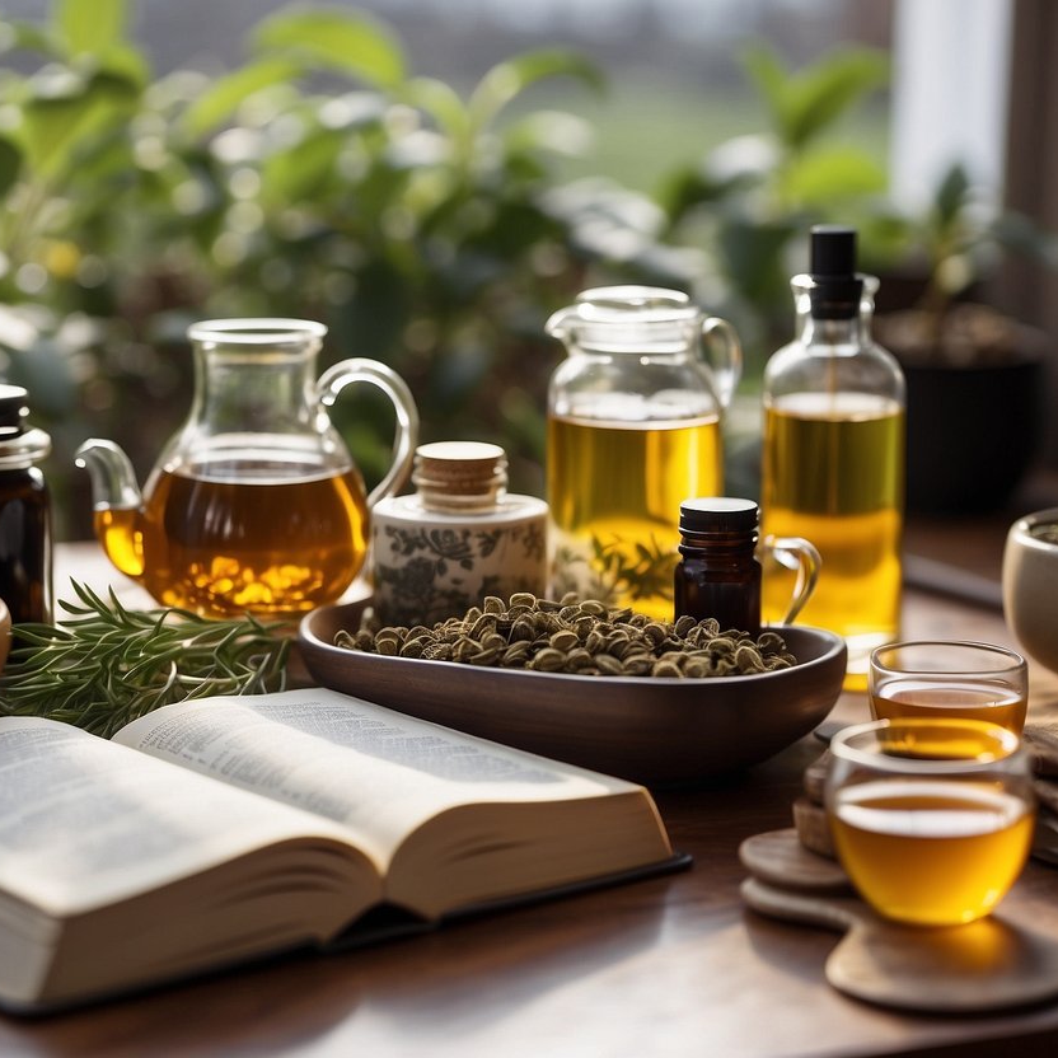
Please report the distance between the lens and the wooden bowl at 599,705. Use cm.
93.9 cm
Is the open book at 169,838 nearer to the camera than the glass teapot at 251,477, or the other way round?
the open book
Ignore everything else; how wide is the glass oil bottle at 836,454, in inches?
2.2 in
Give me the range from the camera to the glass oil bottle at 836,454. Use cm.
110.1 cm
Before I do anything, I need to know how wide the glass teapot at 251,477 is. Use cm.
12.5 cm
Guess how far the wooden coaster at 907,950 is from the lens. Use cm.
82.5 cm
